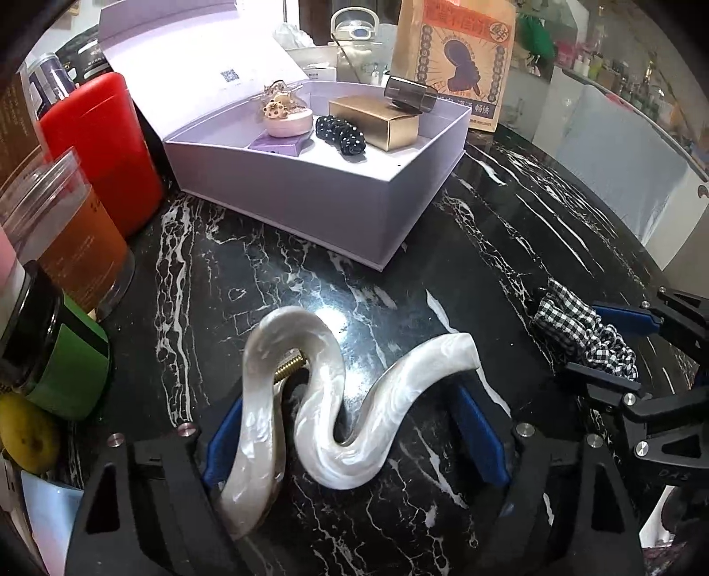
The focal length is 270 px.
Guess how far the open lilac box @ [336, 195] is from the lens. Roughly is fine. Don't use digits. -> Thirteen centimetres.
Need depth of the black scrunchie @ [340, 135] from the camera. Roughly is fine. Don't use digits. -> Twenty-three centimetres.
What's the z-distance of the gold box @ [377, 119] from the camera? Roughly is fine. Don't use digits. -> Twenty-two centimetres.
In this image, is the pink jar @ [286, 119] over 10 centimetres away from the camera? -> Yes.
